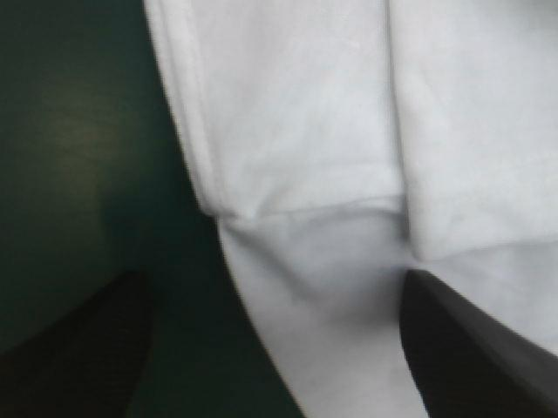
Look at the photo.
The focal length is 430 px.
Point [459, 337] is how far from the camera? In cm, please. Return JSON.
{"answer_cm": 8.8}
Camera distance of point [264, 328]? In cm, please. Return JSON.
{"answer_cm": 12.6}
Need depth of point [256, 353] from the camera. In cm, please. Return JSON.
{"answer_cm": 13.2}
How far does the camera sit from point [282, 363]? In cm, please. Return JSON.
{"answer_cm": 13.1}
Estimate how far point [378, 217] lies from point [347, 180] in the physical scene. In cm, please. Return JSON.
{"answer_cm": 1.4}
Point [347, 180] is how far from the camera? In cm, please. Return JSON.
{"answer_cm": 11.0}
Tell me the distance from the camera to point [338, 159]. In cm, please. Return JSON.
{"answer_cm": 10.9}
What is the distance between the camera and point [378, 217]? In cm, please. Return JSON.
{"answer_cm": 11.4}
